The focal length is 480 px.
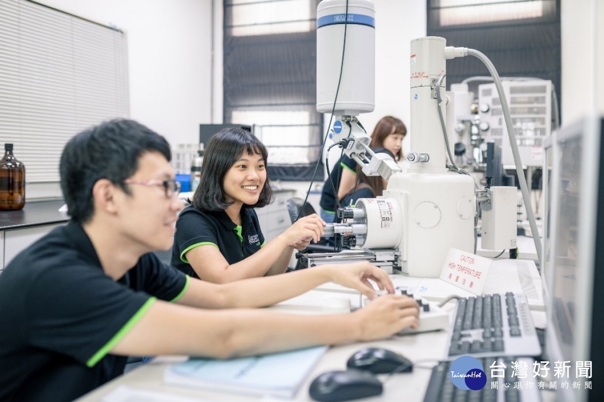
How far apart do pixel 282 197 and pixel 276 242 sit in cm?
275

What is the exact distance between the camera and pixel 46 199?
2.98 meters

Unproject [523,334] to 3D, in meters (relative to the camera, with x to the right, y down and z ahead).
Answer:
(0.38, 0.23, 0.83)

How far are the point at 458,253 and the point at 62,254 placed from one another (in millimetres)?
1050

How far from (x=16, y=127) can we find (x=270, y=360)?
2599 millimetres

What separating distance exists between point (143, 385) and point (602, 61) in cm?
73

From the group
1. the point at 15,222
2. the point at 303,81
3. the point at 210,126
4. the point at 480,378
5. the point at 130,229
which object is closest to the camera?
the point at 480,378

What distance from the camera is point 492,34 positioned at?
13.0 ft

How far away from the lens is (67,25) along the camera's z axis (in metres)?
3.03

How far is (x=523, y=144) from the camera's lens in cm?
313

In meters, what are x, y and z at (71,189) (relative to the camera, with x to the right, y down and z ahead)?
(-0.39, -0.02, 0.83)

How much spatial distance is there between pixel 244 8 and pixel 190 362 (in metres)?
4.41

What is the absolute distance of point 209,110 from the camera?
15.5ft

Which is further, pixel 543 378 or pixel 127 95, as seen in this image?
pixel 127 95

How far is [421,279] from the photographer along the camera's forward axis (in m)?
1.46

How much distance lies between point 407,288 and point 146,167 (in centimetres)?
74

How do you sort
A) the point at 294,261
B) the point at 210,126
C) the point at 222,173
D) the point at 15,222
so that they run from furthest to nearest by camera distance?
the point at 210,126
the point at 294,261
the point at 15,222
the point at 222,173

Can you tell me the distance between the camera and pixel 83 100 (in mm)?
3193

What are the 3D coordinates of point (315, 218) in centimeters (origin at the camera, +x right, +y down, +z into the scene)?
(4, 5, 141)

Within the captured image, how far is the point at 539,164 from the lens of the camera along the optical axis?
307 centimetres

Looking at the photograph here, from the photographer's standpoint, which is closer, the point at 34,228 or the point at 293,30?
the point at 34,228

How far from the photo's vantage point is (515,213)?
66.7 inches

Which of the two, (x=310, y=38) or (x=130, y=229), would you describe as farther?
(x=310, y=38)
